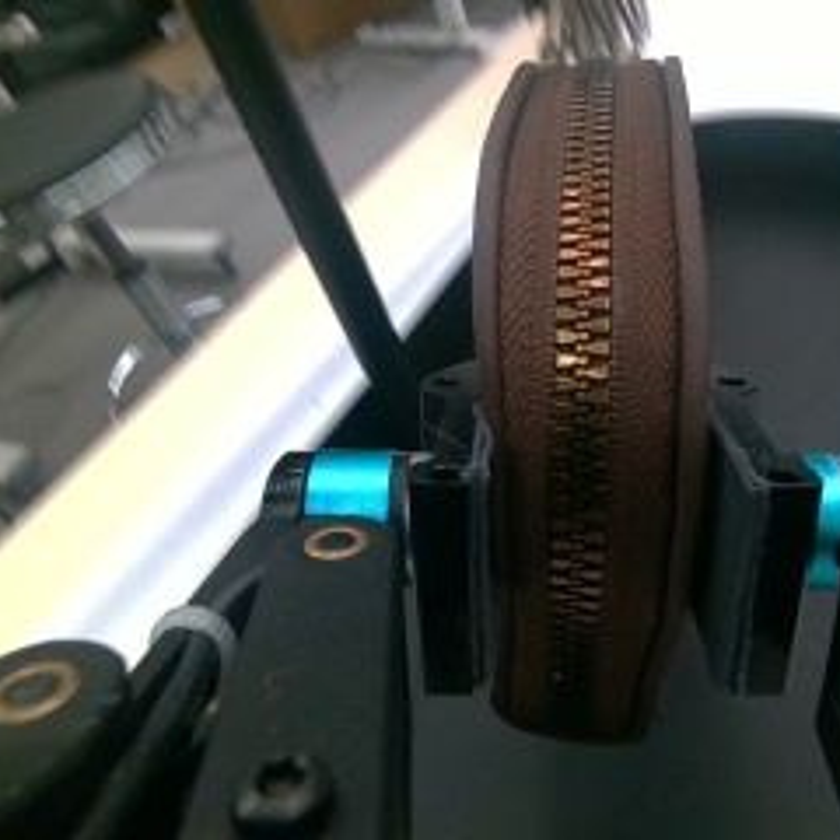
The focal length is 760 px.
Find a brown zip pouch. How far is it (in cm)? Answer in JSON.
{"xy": [589, 246], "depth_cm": 8.2}
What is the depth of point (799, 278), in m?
0.238
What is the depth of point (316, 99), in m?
2.060
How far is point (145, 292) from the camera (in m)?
1.030
